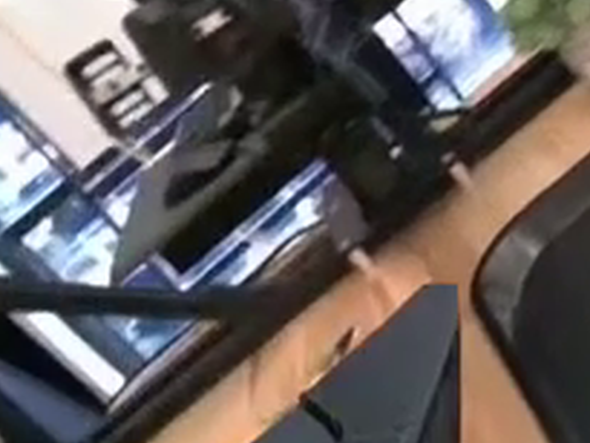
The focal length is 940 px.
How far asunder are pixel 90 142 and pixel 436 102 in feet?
9.45

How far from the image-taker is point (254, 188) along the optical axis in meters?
1.16

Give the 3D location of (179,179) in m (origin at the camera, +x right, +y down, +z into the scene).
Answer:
(-0.144, -0.056, 1.263)

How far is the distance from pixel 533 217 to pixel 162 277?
0.69 metres

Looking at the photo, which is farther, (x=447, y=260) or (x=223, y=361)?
(x=223, y=361)

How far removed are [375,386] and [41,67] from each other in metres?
3.61

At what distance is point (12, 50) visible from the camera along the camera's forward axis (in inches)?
138.25

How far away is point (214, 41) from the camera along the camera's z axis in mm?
575

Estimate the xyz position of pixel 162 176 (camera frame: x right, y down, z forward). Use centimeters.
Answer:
(-17.4, -6.3, 132.3)

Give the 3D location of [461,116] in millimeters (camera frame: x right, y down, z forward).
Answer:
(149, -93, 812)

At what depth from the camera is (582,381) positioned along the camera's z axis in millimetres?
428

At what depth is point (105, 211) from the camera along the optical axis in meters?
3.68

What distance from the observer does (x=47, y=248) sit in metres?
3.75

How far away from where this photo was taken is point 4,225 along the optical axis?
3.72m

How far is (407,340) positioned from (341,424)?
0.02m

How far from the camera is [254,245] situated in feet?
3.46

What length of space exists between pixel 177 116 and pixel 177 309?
0.752 feet

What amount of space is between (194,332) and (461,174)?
0.30 metres

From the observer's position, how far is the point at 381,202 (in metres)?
0.78
